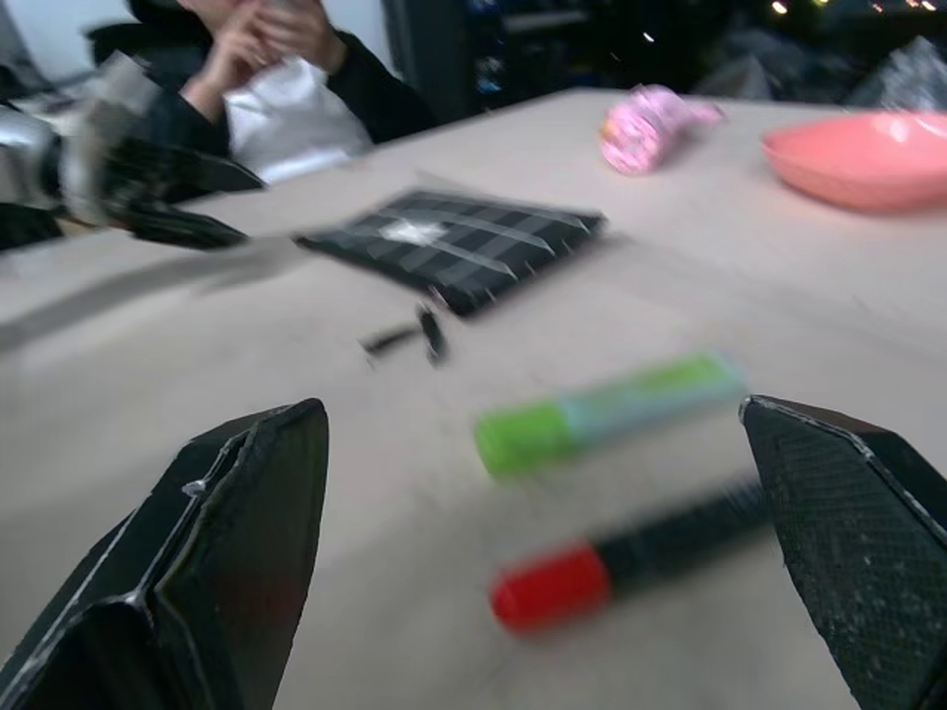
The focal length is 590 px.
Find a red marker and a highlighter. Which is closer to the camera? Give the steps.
Red marker: at (620, 564), depth ≈ 17.4 cm
Highlighter: at (600, 413), depth ≈ 23.1 cm
Compare the depths: 17.4 < 23.1
Answer: red marker
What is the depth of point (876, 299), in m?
0.288
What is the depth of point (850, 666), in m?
0.073
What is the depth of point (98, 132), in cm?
36.6
